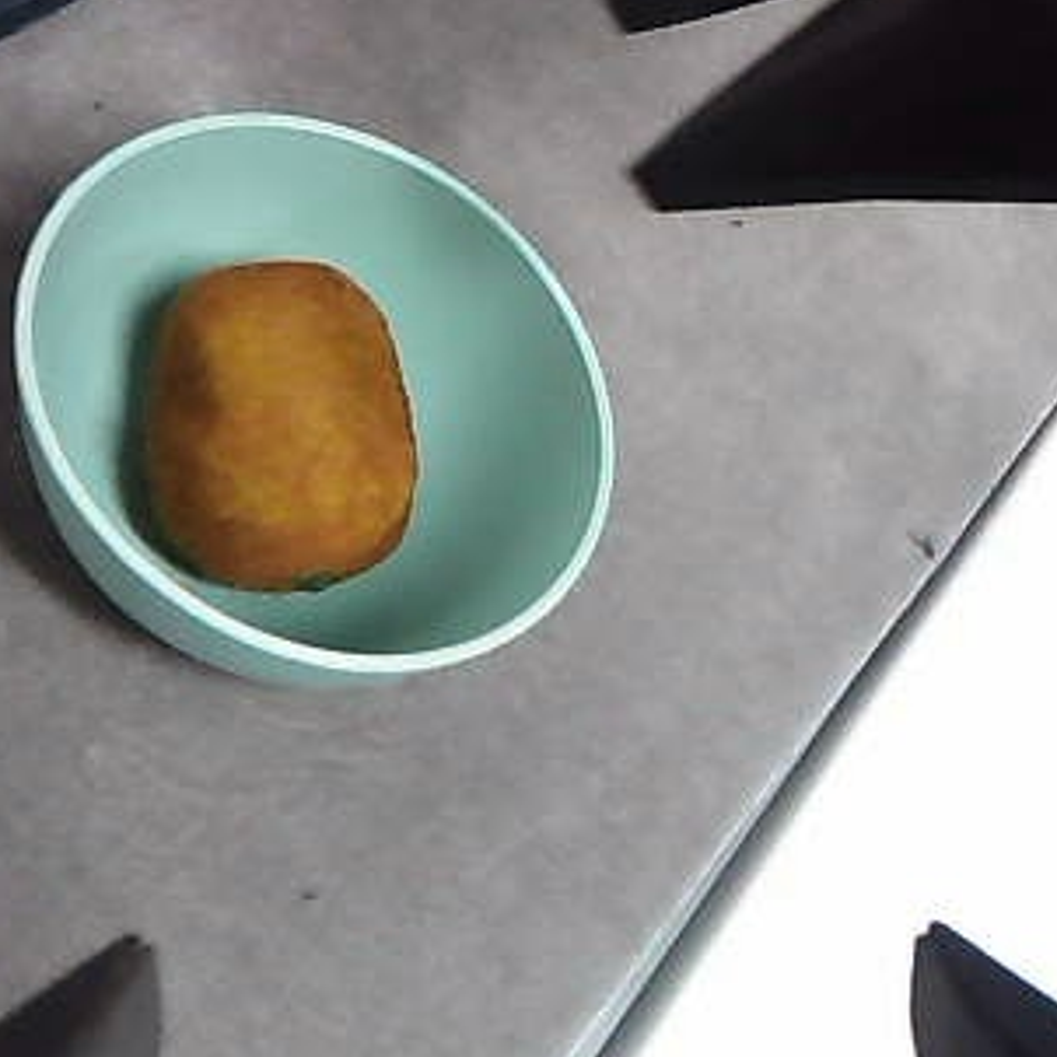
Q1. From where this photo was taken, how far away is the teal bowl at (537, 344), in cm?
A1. 35 cm.

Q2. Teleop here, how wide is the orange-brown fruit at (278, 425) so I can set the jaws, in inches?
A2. 2 in.

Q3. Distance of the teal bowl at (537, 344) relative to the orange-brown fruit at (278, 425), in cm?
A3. 7 cm.

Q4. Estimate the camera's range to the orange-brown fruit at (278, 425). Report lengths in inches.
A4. 12 in.

